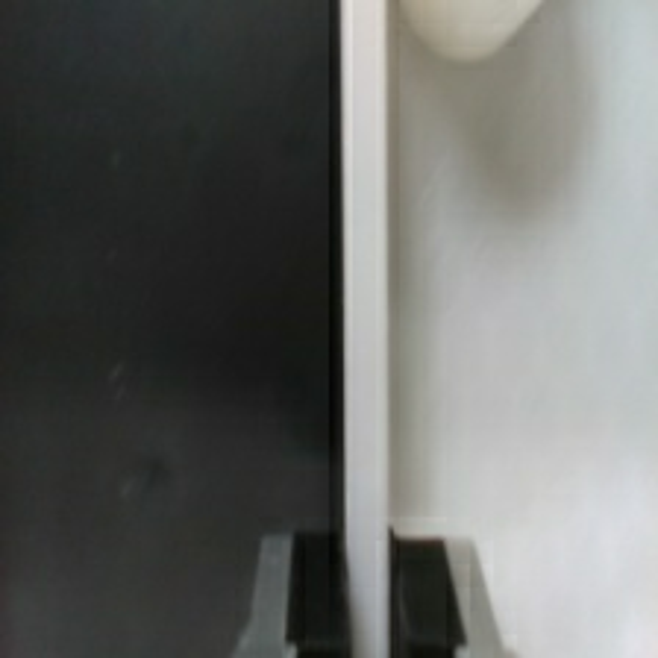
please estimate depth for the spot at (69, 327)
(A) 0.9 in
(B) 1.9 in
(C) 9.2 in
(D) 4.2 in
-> D
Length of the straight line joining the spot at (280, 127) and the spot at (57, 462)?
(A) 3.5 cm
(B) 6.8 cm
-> B
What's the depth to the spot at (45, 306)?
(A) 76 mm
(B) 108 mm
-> B
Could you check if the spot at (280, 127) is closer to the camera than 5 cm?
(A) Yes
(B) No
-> B
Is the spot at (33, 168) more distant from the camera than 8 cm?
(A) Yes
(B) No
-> A
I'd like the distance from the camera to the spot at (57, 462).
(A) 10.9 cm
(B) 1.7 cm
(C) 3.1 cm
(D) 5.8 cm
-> A
